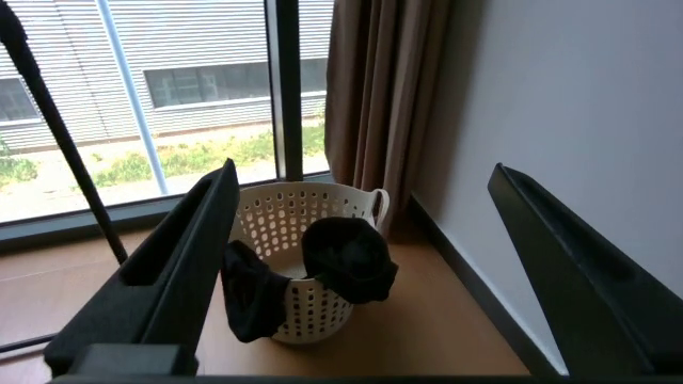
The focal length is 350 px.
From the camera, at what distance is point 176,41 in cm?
115.4

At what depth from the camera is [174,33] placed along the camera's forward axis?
3.722 ft

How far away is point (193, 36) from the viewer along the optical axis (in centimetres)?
115.9

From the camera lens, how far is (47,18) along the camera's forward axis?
0.979 metres
